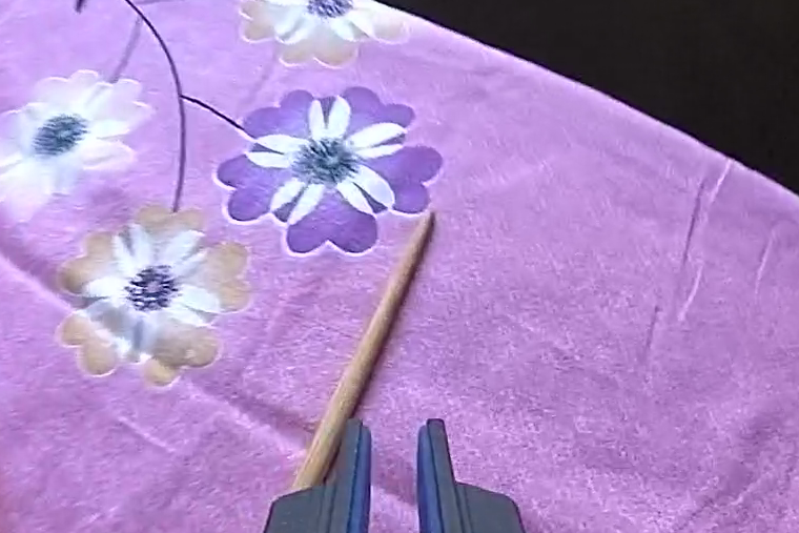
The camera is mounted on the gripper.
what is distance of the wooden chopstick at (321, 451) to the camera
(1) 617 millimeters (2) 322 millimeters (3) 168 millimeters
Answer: (3) 168 millimeters
